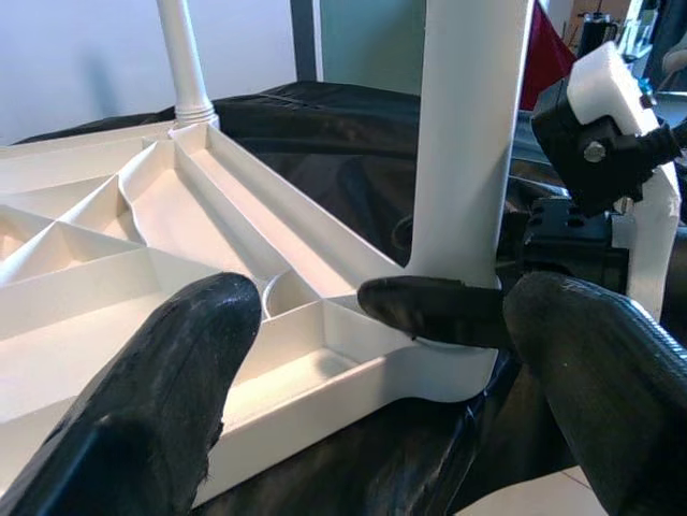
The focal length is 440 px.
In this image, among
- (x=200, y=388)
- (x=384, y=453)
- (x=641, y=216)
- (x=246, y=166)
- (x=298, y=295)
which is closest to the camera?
(x=200, y=388)

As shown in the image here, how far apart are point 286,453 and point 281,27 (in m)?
0.855

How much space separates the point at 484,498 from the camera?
18.9 centimetres

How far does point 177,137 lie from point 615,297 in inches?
18.67

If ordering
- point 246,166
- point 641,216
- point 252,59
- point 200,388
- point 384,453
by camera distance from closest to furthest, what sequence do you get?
1. point 200,388
2. point 641,216
3. point 384,453
4. point 246,166
5. point 252,59

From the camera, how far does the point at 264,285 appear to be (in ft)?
0.788

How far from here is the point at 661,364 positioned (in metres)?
0.062

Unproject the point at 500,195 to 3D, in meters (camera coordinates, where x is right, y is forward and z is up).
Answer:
(0.061, 0.179, 0.024)

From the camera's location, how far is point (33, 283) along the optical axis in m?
0.239

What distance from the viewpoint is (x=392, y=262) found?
0.767ft

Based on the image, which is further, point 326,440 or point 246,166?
point 246,166

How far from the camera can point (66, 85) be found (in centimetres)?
59.3

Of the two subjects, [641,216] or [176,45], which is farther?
[176,45]

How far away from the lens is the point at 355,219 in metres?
0.331

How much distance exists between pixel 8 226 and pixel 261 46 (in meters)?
0.645

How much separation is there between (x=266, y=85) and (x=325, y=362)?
0.760 metres

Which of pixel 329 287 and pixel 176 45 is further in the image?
pixel 176 45

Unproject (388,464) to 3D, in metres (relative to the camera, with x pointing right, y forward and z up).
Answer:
(0.016, 0.181, -0.086)

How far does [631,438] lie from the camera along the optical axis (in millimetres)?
66

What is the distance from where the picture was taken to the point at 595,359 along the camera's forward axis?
2.86 inches

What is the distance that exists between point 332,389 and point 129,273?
0.153 meters

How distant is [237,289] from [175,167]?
388 mm

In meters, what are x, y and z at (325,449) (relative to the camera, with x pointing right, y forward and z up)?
(-0.010, 0.186, -0.083)
